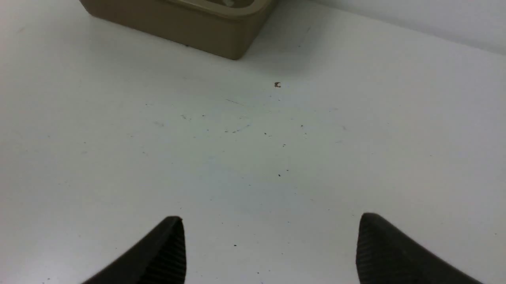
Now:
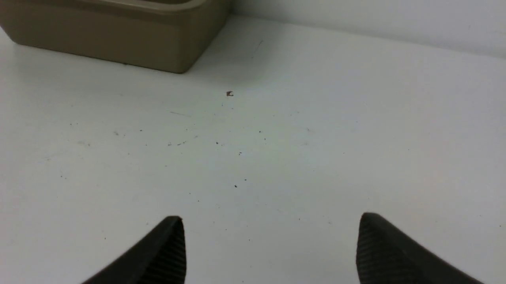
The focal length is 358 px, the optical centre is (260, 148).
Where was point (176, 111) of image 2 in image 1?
[231, 99]
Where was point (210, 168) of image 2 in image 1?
[258, 156]
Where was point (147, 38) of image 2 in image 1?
[210, 31]
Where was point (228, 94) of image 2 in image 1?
[276, 85]
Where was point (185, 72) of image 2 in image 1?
[239, 59]
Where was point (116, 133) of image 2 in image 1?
[182, 116]
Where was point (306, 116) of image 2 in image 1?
[343, 114]
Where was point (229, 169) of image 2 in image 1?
[274, 159]
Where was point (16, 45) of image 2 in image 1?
[91, 16]
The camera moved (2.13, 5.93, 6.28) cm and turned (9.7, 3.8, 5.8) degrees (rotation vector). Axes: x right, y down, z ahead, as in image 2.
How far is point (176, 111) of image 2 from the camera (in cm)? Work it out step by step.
In image 1: (231, 99)
Lens distortion: small
With the camera's turn undone = (231, 99) rotated by (-9.7, -3.8, -5.8) degrees = (205, 164)
Disparity in y = 164 - 111 = 53 px
Pixels from centre = 164 - 148 = 16 px
Depth = (focal length * move down - pixels from centre * move ahead) / disparity = (358 * 5.93 - 16 * 6.28) / 53 = (2122.94 - 100.48) / 53 = 2022.46 / 53 = 38.2 cm
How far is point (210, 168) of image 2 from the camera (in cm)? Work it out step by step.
In image 1: (258, 156)
Lens distortion: small
With the camera's turn undone = (258, 156) rotated by (-9.7, -3.8, -5.8) degrees = (238, 219)
Disparity in y = 219 - 168 = 51 px
Pixels from centre = 219 - 148 = 71 px
Depth = (focal length * move down - pixels from centre * move ahead) / disparity = (358 * 5.93 - 71 * 6.28) / 51 = (2122.94 - 445.88) / 51 = 1677.06 / 51 = 32.9 cm
